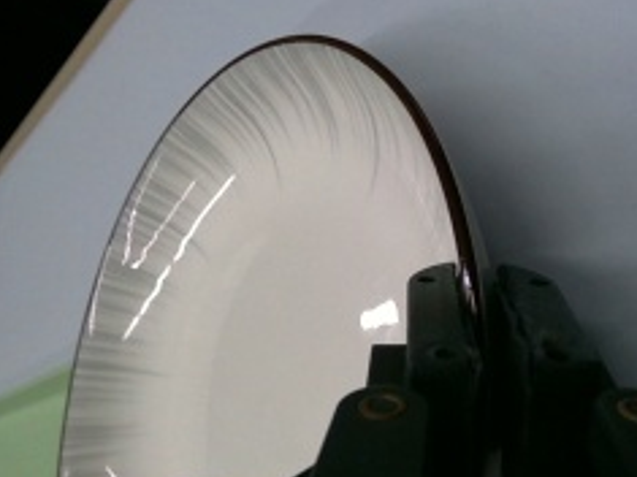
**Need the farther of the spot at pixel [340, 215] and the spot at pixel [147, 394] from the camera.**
The spot at pixel [147, 394]

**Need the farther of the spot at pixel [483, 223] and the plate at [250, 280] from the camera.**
The plate at [250, 280]

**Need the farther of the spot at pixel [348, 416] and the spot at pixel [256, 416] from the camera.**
The spot at pixel [256, 416]

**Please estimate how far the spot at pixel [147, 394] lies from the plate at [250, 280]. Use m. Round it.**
Roughly 0.06 m

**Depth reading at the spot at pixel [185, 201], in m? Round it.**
Roughly 0.21 m

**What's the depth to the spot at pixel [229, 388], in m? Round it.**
Roughly 0.20 m

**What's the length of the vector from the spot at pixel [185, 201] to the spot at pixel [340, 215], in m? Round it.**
Roughly 0.06 m

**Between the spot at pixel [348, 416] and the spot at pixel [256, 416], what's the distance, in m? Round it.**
Roughly 0.12 m

